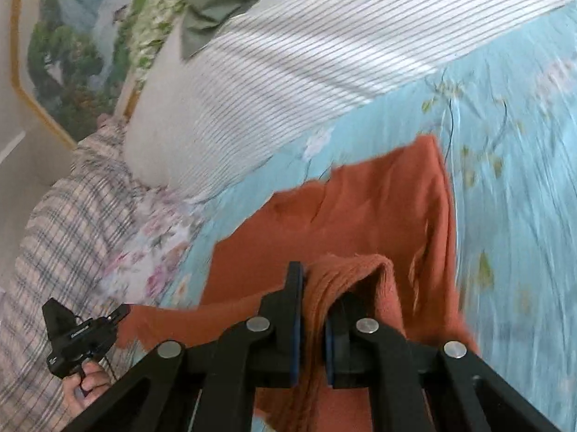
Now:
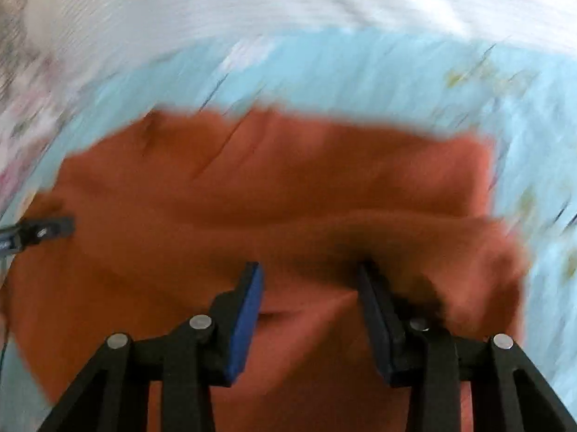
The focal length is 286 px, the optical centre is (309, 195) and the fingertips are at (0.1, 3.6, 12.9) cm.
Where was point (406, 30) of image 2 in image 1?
[397, 87]
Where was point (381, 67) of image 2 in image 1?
[390, 117]
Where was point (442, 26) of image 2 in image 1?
[415, 74]
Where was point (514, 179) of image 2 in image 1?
[458, 142]
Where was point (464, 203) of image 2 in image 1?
[423, 171]
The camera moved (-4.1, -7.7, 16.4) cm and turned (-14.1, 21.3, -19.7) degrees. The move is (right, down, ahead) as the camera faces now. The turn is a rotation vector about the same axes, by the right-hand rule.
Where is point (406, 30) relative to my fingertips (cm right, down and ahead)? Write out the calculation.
Same point in image 1: (397, 87)
Lens distortion: significant, but it mostly cancels in the depth
With the camera's turn undone = (397, 87) rotated by (14.1, -21.3, 19.7) degrees = (338, 30)
Disparity in x = 338 - 406 = -68 px
Pixels from centre = 338 - 309 = 29 px
Depth = (focal length × move right - pixels from centre × move ahead) / disparity = (286 × (-4.1) - 29 × 16.4) / (-68) = (-1172.6 - 475.6) / (-68) = -1648.2 / (-68) = 24.2 cm
Right of the camera ≈ 9.8 cm
Down from the camera ≈ -16.7 cm
Offset = (right, down, depth) - fingertips = (9.8, -16.7, 24.2) - (0.1, 3.6, 12.9) = (9.7, -20.3, 11.3) cm
Between the fingers? no
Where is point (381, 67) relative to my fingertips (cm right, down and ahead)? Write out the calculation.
Same point in image 1: (390, 117)
Lens distortion: significant, but it mostly cancels in the depth
With the camera's turn undone = (390, 117) rotated by (14.1, -21.3, 19.7) degrees = (320, 58)
Disparity in x = 320 - 381 = -61 px
Pixels from centre = 320 - 309 = 11 px
Depth = (focal length × move right - pixels from centre × move ahead) / disparity = (286 × (-4.1) - 11 × 16.4) / (-61) = (-1172.6 - 180.4) / (-61) = -1353 / (-61) = 22.2 cm
Right of the camera ≈ 6.2 cm
Down from the camera ≈ -11.0 cm
Offset = (right, down, depth) - fingertips = (6.2, -11.0, 22.2) - (0.1, 3.6, 12.9) = (6.1, -14.6, 9.3) cm
Between the fingers? no
